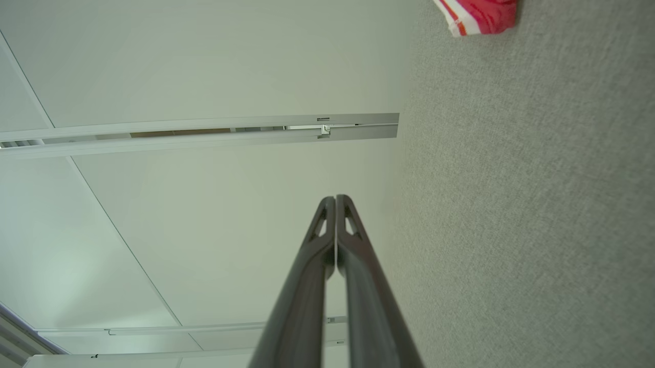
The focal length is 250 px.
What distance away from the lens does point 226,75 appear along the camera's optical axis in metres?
0.639

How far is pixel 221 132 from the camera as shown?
701mm

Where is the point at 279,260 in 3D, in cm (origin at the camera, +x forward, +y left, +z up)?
(96.7, 18.3, -30.0)

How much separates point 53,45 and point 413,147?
0.869 meters

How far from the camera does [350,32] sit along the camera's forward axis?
0.610m

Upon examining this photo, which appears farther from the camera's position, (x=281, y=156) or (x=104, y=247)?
(x=104, y=247)

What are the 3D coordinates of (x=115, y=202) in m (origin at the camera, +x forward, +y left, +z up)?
(0.784, 0.676, -0.065)

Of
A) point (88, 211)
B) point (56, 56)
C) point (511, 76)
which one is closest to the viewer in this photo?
point (511, 76)

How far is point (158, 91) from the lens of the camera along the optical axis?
645 mm

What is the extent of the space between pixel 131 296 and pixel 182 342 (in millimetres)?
398

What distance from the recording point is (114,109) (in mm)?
660

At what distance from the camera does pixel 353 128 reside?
28.76 inches

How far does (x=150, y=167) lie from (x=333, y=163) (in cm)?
54.5

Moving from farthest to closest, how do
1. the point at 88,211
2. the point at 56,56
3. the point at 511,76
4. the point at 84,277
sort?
the point at 84,277 > the point at 88,211 > the point at 56,56 > the point at 511,76

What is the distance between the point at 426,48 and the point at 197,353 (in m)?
1.693

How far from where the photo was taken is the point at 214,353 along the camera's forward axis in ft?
4.340

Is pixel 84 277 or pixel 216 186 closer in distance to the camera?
pixel 216 186

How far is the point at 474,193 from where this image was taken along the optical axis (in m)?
0.206

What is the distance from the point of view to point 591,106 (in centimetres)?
11.5

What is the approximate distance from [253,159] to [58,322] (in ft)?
4.377

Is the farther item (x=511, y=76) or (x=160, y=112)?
(x=160, y=112)

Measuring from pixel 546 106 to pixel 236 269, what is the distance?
1.036m

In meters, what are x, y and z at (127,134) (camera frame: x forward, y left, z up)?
(0.684, 0.554, 0.133)
